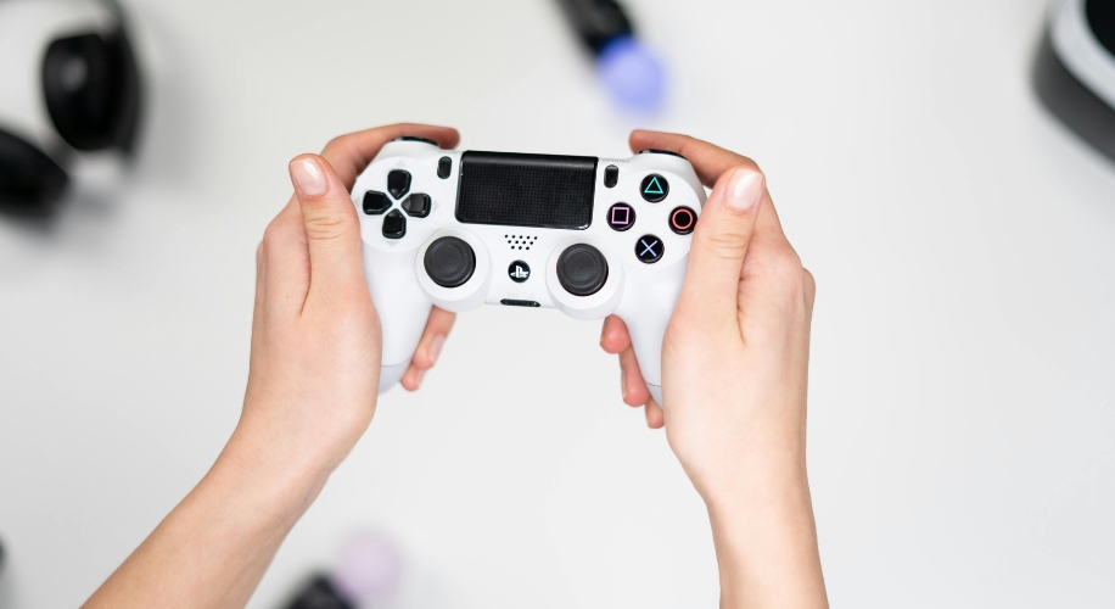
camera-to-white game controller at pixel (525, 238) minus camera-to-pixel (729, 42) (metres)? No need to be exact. -0.16
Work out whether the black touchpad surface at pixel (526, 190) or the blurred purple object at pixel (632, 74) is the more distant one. blurred purple object
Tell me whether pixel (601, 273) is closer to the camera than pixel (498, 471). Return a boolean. true
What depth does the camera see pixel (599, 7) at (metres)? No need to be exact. 0.60
